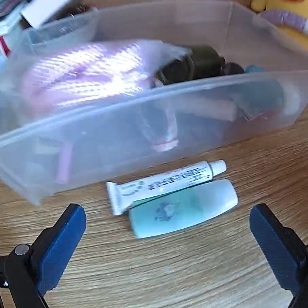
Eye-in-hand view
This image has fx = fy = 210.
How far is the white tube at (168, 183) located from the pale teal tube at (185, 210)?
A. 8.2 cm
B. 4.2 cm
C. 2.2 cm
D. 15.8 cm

C

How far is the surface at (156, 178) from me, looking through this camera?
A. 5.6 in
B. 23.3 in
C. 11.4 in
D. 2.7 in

A

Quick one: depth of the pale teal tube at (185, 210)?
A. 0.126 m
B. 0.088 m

A

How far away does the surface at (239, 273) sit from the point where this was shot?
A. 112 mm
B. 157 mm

A

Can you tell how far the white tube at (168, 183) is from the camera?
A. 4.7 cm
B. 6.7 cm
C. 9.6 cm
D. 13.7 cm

D

